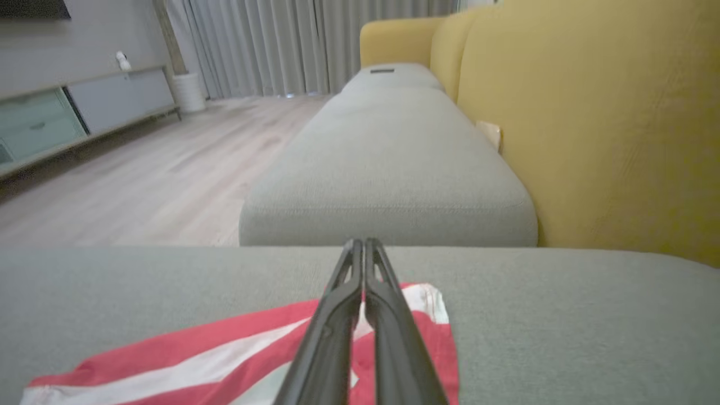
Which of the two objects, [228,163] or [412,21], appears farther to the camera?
[412,21]

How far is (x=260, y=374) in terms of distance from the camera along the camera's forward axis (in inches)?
6.17

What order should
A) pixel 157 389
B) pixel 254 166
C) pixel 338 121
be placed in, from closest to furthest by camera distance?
pixel 157 389 → pixel 338 121 → pixel 254 166

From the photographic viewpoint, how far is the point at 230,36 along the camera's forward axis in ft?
10.263

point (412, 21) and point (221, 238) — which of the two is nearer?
point (221, 238)

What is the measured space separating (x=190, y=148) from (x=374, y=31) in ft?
5.780

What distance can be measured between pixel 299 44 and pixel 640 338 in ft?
12.363

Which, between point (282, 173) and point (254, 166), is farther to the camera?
point (254, 166)

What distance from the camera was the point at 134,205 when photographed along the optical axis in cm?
126.4

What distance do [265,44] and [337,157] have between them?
3375 millimetres

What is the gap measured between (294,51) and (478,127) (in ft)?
10.186

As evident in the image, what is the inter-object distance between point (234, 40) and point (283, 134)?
6.711ft

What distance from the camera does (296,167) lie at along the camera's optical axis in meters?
0.570

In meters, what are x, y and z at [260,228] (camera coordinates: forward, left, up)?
(0.504, 0.181, -0.005)

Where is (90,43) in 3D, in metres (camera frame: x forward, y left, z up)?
(2.051, 2.131, 1.440)

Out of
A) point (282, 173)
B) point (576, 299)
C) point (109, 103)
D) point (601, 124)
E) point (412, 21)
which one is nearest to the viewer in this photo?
point (576, 299)

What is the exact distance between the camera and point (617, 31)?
0.338 meters

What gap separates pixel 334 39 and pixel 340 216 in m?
3.344

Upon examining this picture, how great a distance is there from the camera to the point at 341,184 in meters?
0.510

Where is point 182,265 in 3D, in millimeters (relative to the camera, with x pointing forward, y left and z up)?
(318, 206, -46)

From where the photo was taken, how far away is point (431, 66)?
7.008 feet

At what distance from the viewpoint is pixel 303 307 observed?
0.773 feet

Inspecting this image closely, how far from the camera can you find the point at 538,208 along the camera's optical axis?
0.511m
